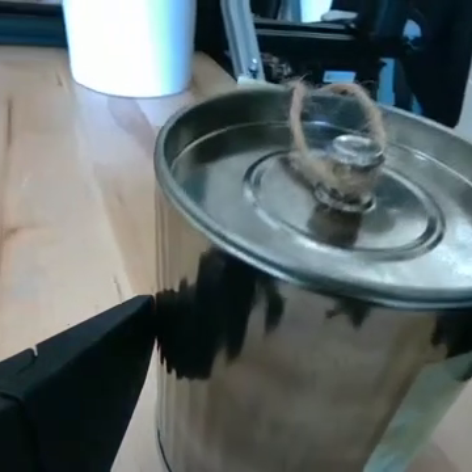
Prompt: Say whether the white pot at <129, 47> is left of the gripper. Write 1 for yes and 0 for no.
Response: 1

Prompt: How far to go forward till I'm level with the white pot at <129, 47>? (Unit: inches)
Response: Approximately 9.3 inches

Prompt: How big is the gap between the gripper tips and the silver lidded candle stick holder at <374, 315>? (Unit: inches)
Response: Approximately 1.9 inches

